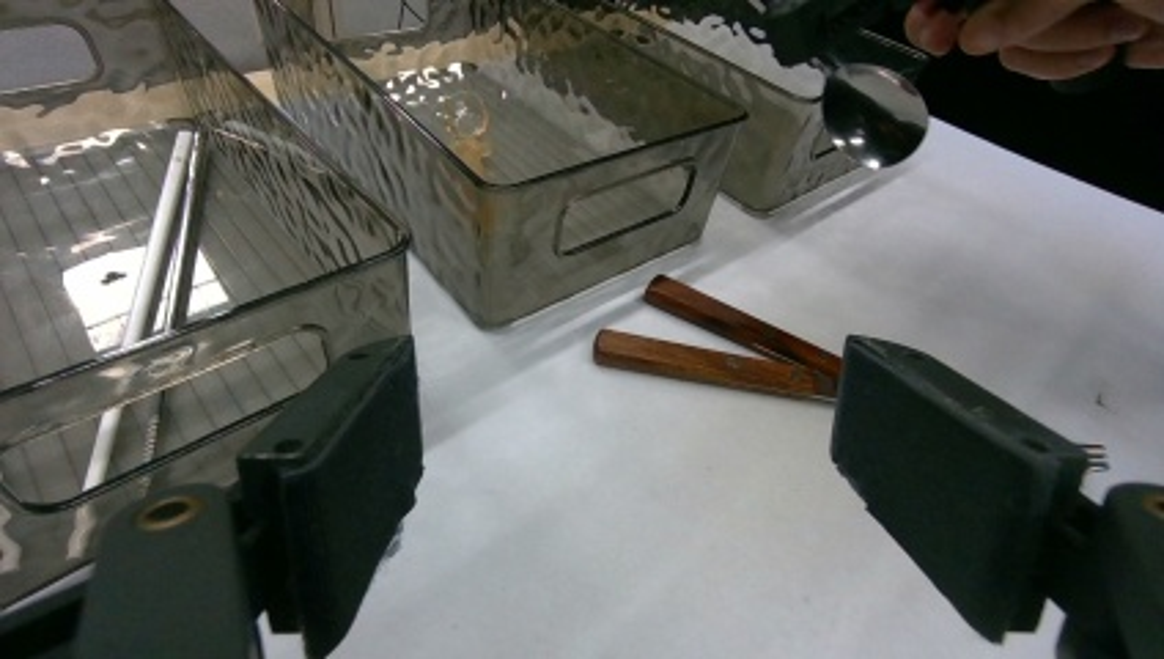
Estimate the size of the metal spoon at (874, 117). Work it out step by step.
True size ≈ 4.1 cm
Endpoints: (867, 64), (882, 164)
Size in the image = √((882 - 867)² + (164 - 64)²) = 101 px
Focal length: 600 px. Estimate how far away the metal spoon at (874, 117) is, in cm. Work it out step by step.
Depth = focal length · true size / size in the image = 600 · 4.1 / 101 = 24.4 cm
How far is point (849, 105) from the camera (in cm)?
24.2
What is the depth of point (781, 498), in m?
0.23
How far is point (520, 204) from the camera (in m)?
0.23
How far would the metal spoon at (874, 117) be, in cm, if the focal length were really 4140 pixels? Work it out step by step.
Depth = focal length · true size / size in the image = 4140 · 4.1 / 101 = 168.1 cm
